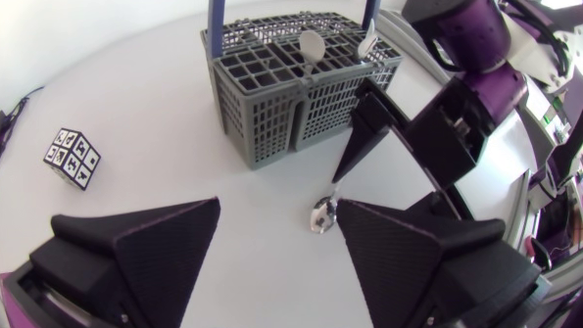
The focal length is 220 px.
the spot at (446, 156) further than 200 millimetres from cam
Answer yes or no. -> No
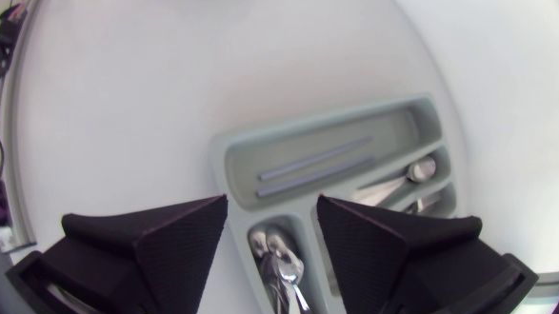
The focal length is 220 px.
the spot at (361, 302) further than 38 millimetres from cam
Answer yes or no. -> Yes
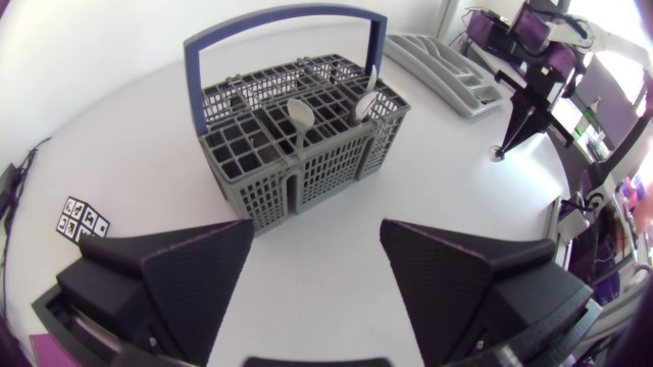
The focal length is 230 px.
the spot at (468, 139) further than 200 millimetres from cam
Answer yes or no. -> Yes
